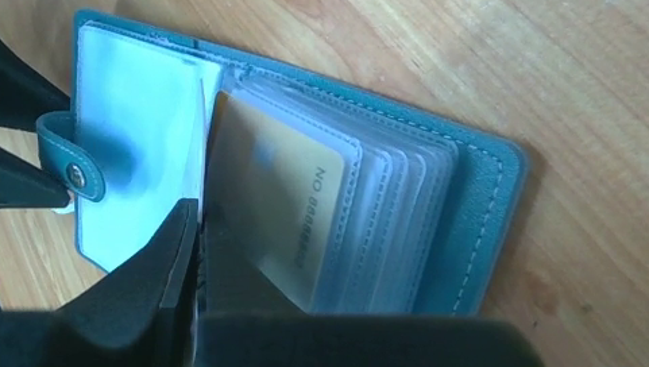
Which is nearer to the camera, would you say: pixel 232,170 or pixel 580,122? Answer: pixel 580,122
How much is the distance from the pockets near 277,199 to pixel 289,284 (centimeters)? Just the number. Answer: 2.0
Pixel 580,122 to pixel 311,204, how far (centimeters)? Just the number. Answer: 5.5
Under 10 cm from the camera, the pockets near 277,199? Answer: no
